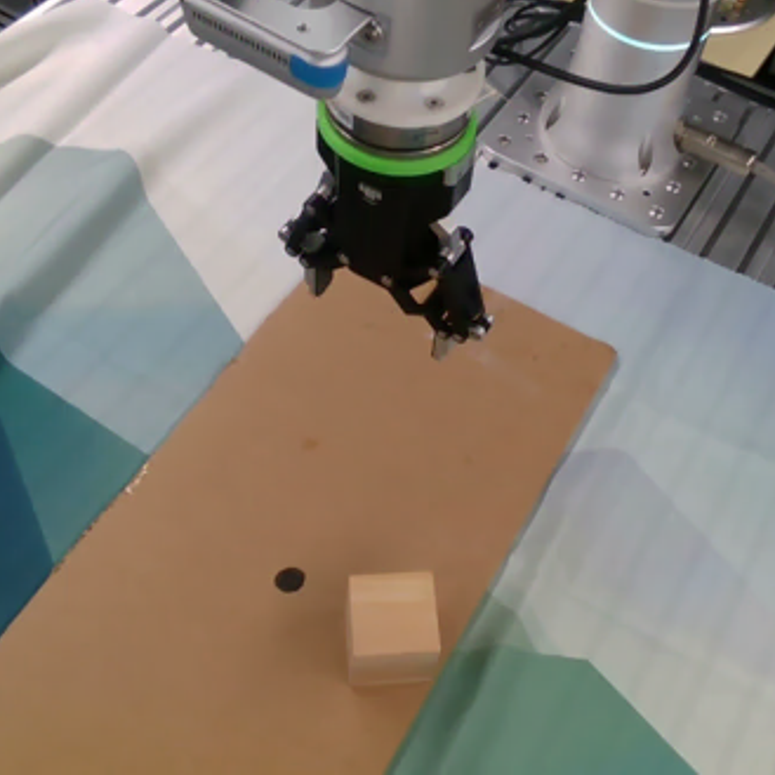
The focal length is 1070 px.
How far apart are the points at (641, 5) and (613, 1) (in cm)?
3.1
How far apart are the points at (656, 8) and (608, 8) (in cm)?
5.0
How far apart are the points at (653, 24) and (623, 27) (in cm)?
3.0
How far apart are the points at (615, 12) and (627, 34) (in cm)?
2.3
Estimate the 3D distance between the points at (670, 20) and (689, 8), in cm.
2.0
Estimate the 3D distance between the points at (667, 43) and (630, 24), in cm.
4.1
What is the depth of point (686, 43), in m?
1.022
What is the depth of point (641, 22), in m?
1.000
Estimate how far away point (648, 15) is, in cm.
99.2
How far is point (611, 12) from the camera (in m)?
1.015
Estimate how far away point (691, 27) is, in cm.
100.7
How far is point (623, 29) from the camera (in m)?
1.016
